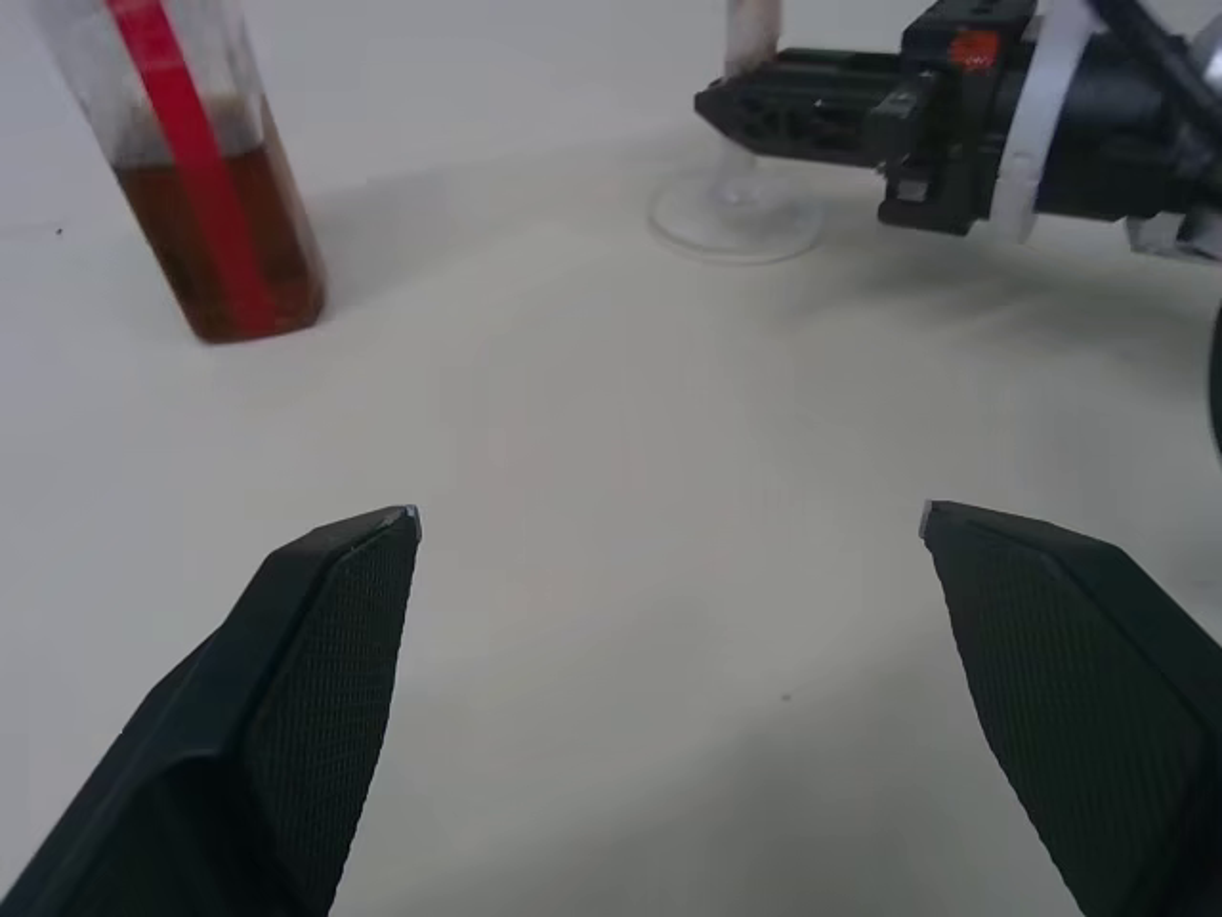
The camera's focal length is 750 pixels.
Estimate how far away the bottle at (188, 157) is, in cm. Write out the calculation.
Real size ≈ 4.5 cm
Edges: (118, 180), (275, 130)
Size in pixels = √((275 - 118)² + (180 - 130)²) = 165 px
Depth = focal length × real size / size in pixels = 750 × 4.5 / 165 = 20.5 cm
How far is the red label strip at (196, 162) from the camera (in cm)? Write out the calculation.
Real size ≈ 1.2 cm
Edges: (178, 170), (220, 153)
Size in pixels = √((220 - 178)² + (170 - 153)²) = 45 px
Depth = focal length × real size / size in pixels = 750 × 1.2 / 45 = 20.0 cm
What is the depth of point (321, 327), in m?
0.248
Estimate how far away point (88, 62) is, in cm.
18.3
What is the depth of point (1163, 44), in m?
0.172
